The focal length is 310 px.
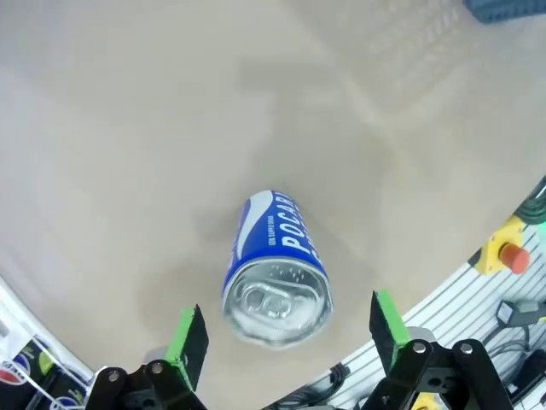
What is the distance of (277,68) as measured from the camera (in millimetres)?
224

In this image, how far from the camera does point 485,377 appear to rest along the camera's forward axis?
7.3 centimetres

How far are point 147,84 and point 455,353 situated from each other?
0.27 metres

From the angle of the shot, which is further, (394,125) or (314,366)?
(314,366)

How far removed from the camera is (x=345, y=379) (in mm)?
494

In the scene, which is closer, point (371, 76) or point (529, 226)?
point (371, 76)

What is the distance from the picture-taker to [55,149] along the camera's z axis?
0.23 meters

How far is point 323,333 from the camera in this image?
0.30 meters

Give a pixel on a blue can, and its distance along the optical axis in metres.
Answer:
(277,273), 0.140 metres

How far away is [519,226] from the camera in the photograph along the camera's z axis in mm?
363

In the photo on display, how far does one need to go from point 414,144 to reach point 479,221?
11.5cm

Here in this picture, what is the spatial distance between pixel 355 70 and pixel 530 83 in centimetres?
20.8

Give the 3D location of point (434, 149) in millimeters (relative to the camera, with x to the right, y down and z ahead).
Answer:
(139, -64, 249)

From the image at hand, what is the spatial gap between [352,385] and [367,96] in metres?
0.50

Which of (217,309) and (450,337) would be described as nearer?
(217,309)

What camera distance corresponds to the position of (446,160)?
25.2 cm

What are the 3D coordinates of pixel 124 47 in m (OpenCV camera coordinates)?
(-0.132, -0.147, 0.210)

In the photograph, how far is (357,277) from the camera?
0.932 ft
